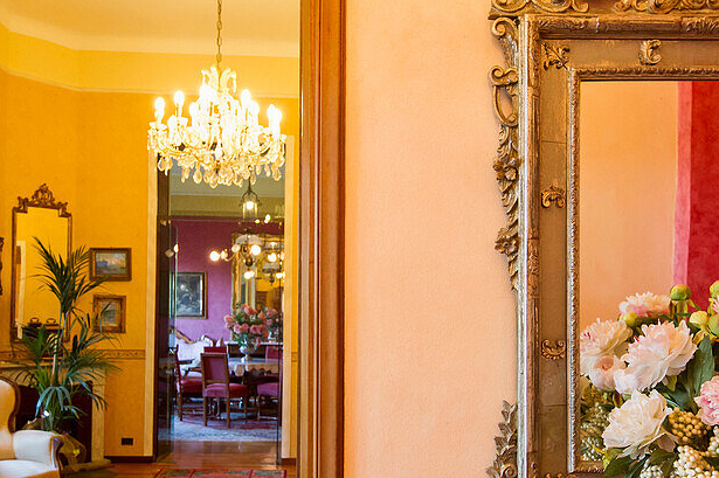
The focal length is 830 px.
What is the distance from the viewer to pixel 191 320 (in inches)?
558

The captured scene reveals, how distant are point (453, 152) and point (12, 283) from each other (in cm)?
606

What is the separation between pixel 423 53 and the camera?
170 cm

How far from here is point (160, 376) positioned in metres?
7.60

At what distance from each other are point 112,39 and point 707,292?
22.2ft

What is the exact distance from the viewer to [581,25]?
1.66 m

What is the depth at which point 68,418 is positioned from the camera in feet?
21.9

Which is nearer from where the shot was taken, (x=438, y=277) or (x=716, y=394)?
(x=716, y=394)

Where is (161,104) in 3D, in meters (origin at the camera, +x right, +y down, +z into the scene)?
(-1.26, -0.85, 5.35)

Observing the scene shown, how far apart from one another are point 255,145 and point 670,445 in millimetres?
4628

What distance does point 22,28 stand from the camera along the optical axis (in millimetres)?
7023

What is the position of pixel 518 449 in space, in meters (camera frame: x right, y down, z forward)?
(0.32, 0.42, 1.62)

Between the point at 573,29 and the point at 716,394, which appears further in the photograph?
the point at 573,29

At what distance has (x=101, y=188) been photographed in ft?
24.5

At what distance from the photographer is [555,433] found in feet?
5.33

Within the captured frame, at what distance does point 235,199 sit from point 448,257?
38.9ft

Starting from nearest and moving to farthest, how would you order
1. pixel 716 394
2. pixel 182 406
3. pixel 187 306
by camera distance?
pixel 716 394 < pixel 182 406 < pixel 187 306

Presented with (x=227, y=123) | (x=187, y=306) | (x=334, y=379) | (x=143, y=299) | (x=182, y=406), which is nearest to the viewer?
(x=334, y=379)

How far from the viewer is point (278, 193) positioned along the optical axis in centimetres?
1096

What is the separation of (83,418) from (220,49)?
3.39m

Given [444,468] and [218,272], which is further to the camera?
[218,272]

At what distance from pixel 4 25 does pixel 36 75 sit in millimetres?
473

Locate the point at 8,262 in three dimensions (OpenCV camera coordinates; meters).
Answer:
(-2.88, 0.20, 6.82)
